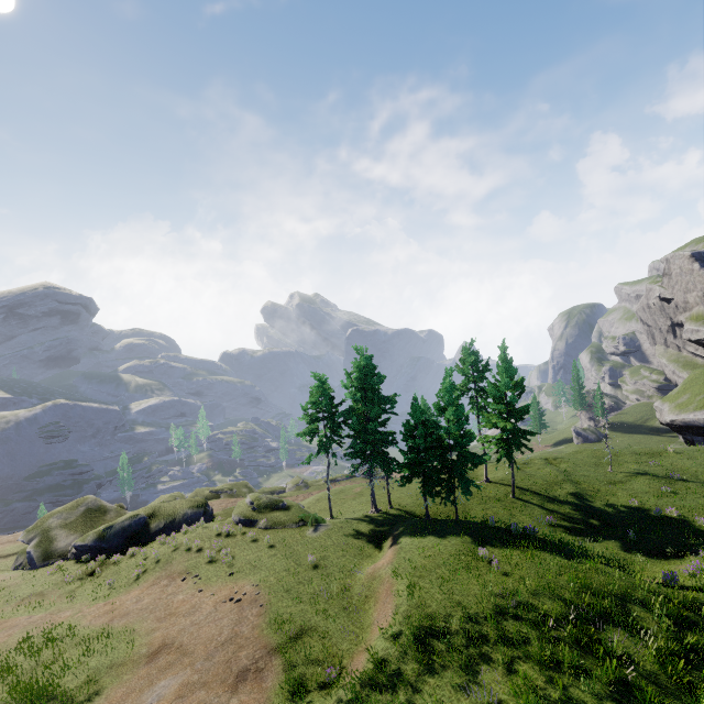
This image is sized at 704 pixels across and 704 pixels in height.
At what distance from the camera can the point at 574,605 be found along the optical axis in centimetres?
1478

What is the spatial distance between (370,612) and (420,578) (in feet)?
10.1

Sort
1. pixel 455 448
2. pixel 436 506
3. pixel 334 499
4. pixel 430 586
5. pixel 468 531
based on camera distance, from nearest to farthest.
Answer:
pixel 430 586 < pixel 468 531 < pixel 455 448 < pixel 436 506 < pixel 334 499

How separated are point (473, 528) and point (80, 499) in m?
41.1

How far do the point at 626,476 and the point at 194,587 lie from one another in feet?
122

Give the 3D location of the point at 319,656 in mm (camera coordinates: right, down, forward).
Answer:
(-1461, 13697, 15852)

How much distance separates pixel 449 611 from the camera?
15.3m

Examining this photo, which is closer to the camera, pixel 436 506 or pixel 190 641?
pixel 190 641

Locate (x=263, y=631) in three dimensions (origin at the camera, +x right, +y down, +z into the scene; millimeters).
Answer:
(-4347, 13744, 17281)

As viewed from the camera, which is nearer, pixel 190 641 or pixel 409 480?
pixel 190 641

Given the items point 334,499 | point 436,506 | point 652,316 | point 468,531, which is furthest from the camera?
point 652,316

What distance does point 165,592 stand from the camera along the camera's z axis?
22500mm

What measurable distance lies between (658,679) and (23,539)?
160ft

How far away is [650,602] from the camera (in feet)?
49.1

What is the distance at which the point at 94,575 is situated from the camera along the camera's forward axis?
28.5m

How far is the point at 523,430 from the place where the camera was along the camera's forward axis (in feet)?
95.8

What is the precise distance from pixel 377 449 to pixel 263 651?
13.9 meters

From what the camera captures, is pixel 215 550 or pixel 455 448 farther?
pixel 215 550

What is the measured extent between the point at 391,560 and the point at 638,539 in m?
16.8

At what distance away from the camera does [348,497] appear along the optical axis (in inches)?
1409

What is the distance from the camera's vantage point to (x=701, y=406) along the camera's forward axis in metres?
45.2

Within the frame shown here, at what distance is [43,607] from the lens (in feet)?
81.1

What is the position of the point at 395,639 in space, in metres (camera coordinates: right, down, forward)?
(1.79, 11.84, 14.49)
